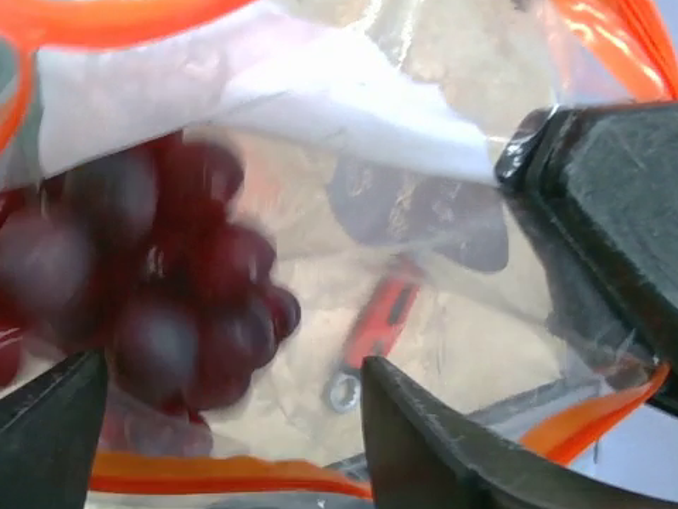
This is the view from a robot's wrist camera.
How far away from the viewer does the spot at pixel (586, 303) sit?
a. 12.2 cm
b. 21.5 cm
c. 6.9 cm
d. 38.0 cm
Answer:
a. 12.2 cm
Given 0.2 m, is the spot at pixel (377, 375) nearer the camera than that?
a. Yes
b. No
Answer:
a. Yes
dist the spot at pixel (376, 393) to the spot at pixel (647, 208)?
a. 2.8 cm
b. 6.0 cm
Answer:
b. 6.0 cm
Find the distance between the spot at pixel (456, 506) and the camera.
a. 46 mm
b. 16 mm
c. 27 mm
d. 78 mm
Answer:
d. 78 mm
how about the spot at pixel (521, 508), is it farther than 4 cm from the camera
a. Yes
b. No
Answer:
a. Yes
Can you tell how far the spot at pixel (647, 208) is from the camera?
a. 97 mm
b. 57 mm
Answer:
a. 97 mm
